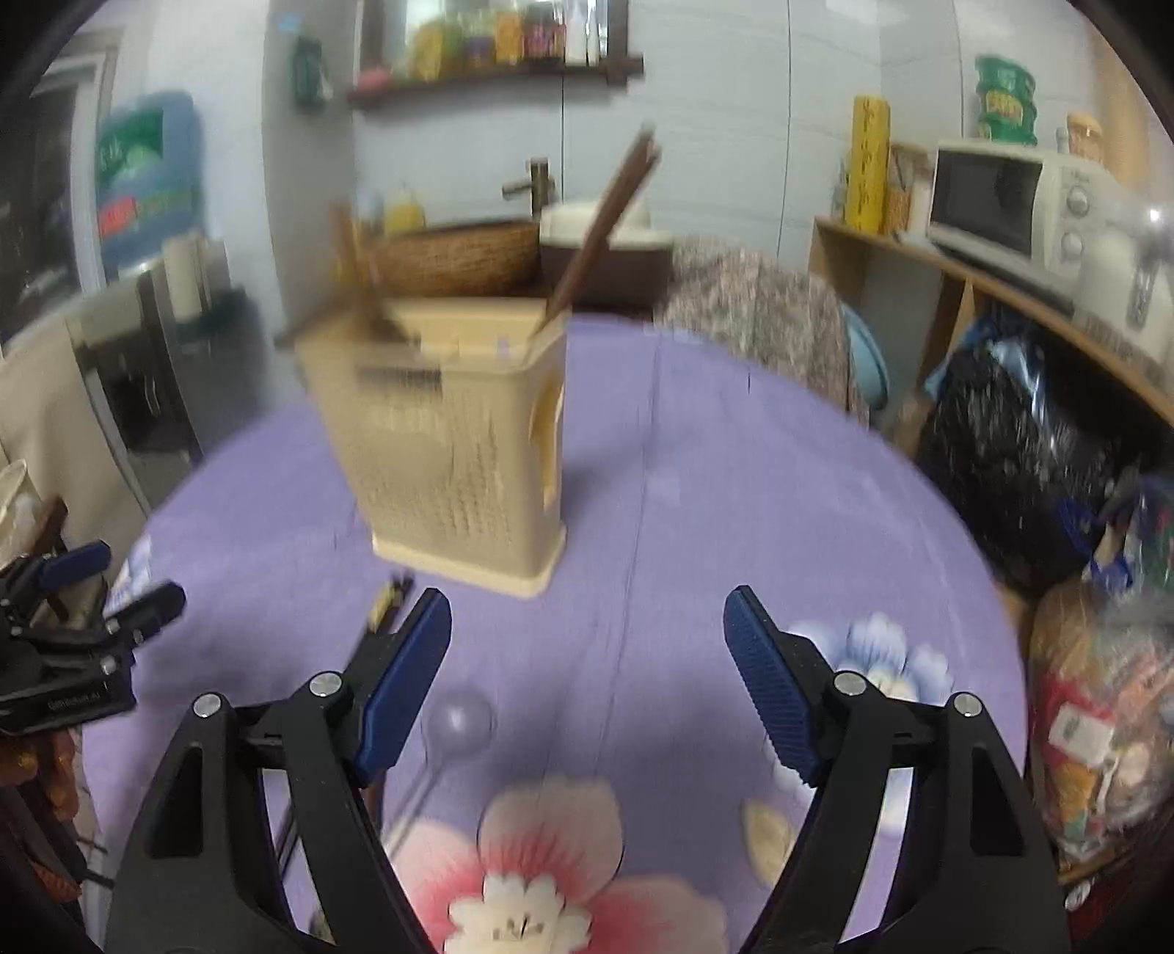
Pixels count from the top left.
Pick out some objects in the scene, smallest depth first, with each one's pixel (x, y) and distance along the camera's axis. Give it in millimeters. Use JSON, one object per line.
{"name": "brown wooden chopstick", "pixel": [644, 154], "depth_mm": 181}
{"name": "spoon", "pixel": [459, 725], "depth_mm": 197}
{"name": "beige plastic utensil holder", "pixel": [447, 442], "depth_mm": 209}
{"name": "yellow cylindrical container", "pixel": [867, 176], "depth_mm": 724}
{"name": "brown woven basket", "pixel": [483, 258], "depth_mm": 741}
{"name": "yellow cylindrical container", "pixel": [407, 215], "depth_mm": 971}

